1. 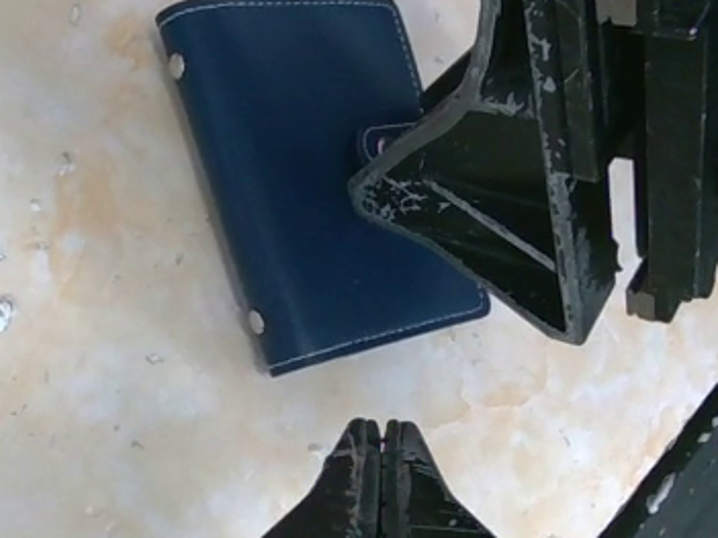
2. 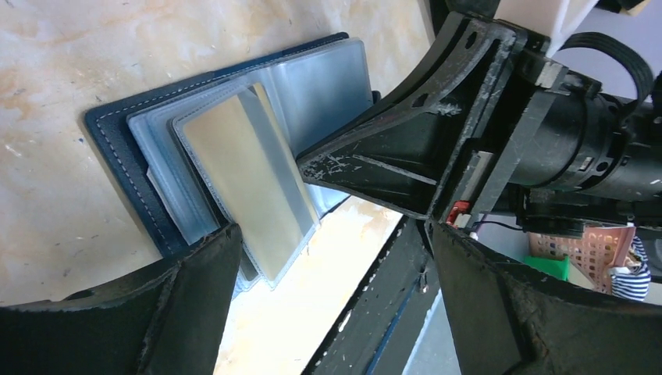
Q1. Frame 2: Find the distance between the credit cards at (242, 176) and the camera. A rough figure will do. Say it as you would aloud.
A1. Six inches

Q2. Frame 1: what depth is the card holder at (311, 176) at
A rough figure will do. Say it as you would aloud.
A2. Ten inches

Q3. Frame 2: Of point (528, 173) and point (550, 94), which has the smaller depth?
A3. Point (550, 94)

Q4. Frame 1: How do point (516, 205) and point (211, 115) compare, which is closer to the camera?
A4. Point (516, 205)

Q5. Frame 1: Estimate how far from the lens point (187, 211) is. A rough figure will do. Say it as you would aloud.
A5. Ten inches

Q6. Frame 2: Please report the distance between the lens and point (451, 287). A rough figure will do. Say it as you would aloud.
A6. Five inches

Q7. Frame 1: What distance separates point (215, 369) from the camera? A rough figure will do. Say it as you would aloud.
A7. Nine inches

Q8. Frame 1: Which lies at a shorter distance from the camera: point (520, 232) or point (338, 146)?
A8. Point (520, 232)

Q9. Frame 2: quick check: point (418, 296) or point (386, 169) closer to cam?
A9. Point (386, 169)

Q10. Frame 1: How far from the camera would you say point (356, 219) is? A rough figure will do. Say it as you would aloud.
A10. Ten inches

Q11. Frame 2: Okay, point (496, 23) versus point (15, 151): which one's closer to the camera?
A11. Point (15, 151)

